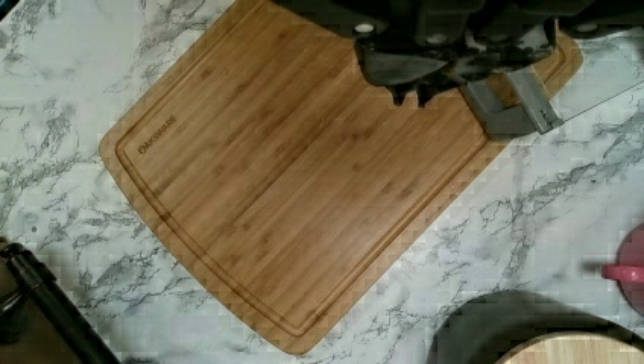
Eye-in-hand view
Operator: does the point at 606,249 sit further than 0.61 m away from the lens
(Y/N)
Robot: N
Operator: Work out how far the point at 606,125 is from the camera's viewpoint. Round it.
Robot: approx. 45 cm
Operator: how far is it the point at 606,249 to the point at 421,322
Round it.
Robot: approx. 18 cm
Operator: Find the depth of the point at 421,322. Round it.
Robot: approx. 45 cm
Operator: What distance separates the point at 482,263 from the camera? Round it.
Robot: approx. 45 cm
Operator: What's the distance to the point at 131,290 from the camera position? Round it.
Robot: approx. 46 cm
